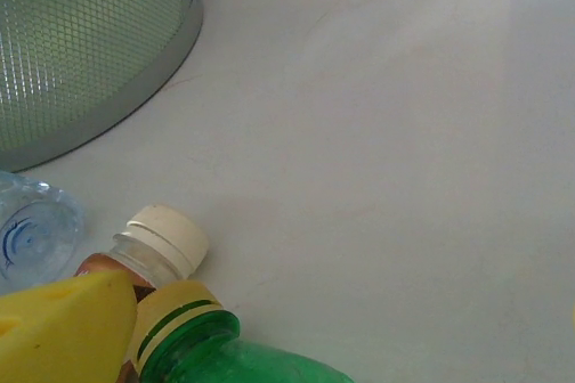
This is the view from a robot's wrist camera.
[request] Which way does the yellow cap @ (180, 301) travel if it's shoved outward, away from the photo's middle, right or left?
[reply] left
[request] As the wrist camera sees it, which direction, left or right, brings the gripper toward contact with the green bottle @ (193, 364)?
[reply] left
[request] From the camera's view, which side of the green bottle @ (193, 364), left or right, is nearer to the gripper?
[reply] right
